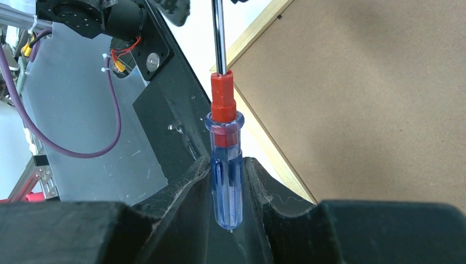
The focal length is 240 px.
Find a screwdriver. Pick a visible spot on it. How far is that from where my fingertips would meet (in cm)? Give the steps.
Where the fingertips would meet: at (226, 161), depth ≈ 14.9 cm
Screwdriver: at (223, 119), depth ≈ 12.1 cm
Ahead = object depth - fingertip depth = 12.1 - 14.9 = -2.8 cm
Right of the fingertips ≈ -0.1 cm
Down from the fingertips ≈ -2.4 cm
Distance = √(ahead² + right² + down²) = √((-2.8)² + (-0.1)² + (-2.4)²) = 3.7 cm
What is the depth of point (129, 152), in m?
0.420
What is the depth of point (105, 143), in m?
0.463
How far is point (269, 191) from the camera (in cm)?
8.9
